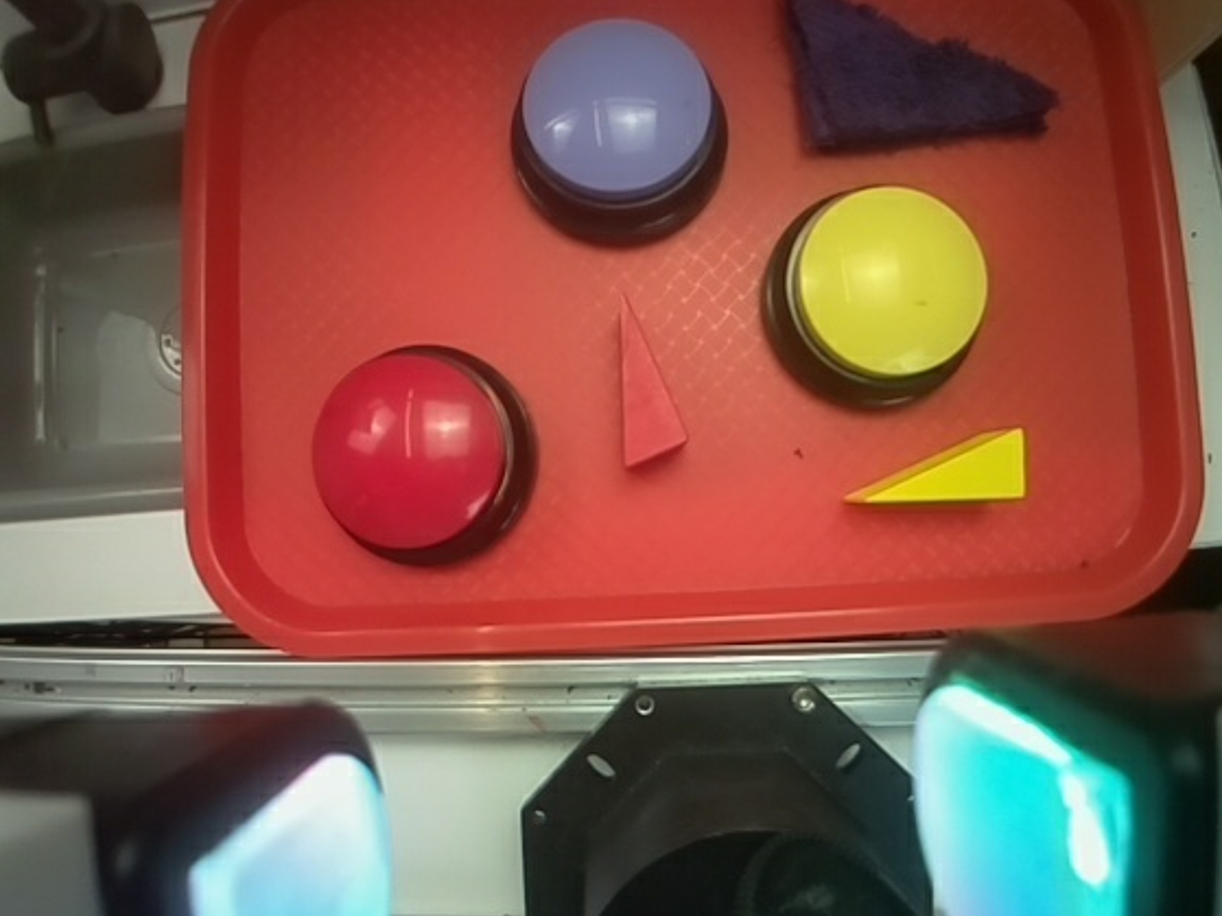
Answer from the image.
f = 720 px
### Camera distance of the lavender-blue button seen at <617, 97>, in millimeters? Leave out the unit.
268

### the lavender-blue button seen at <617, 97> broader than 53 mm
Yes.

